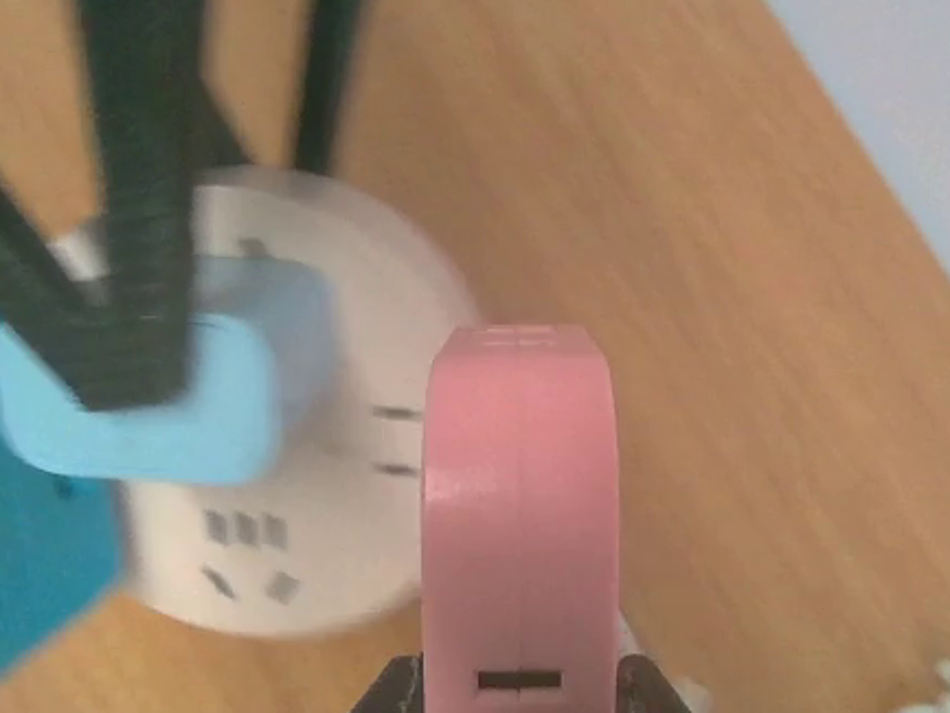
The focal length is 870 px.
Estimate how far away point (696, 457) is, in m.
0.37
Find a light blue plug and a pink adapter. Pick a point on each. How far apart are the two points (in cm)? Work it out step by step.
Light blue plug: pixel (262, 327), depth ~ 12.6 cm
Pink adapter: pixel (518, 536), depth ~ 6.9 cm
Offset in the image plane ~ 4.3 cm
Depth offset = 12.6 - 6.9 = 5.7 cm
Distance = sqrt(offset in the image plane**2 + depth offset**2) = sqrt(4.3**2 + 5.7**2) = 7.1 cm
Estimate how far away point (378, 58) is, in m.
0.39
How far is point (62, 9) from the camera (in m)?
0.33
